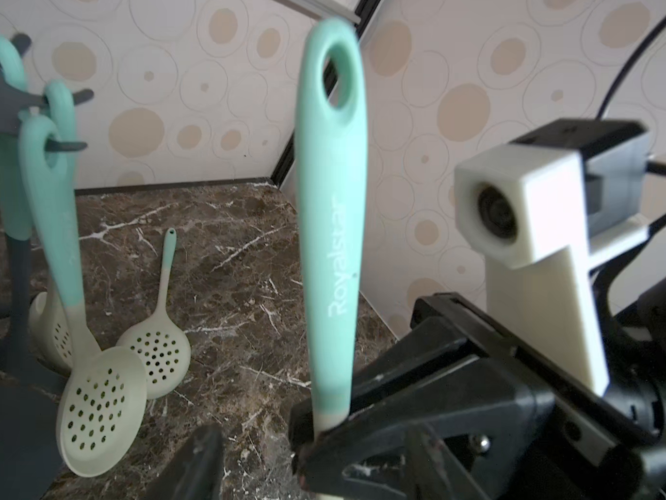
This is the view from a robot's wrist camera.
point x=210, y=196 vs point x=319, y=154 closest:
Point x=319, y=154.
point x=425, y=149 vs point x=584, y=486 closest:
Point x=584, y=486.
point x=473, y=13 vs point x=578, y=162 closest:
Point x=578, y=162.
